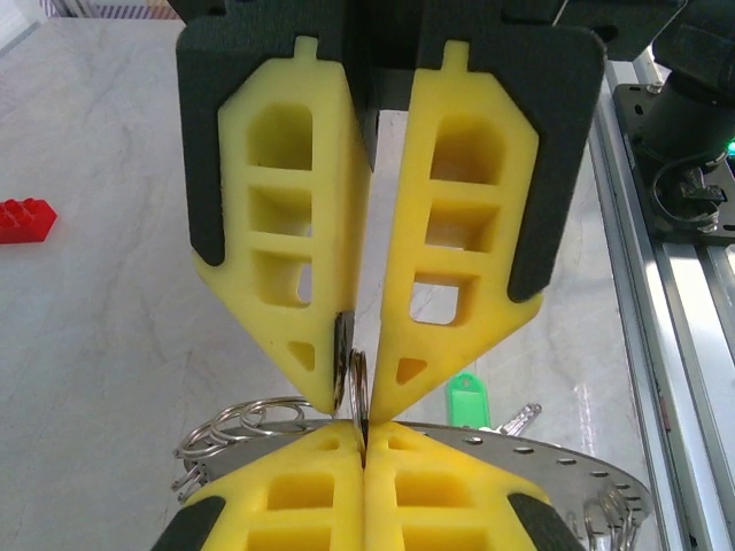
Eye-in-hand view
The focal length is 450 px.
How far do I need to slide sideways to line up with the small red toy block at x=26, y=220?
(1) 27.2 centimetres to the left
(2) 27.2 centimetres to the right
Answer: (1)
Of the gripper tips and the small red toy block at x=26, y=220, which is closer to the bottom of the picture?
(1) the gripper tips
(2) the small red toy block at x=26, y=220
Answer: (1)
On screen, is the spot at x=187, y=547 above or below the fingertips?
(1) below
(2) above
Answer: (1)
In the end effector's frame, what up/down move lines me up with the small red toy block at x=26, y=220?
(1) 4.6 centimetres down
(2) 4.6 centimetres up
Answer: (1)
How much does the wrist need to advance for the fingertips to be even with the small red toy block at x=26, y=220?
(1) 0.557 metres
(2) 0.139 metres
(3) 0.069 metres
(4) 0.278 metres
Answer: (4)
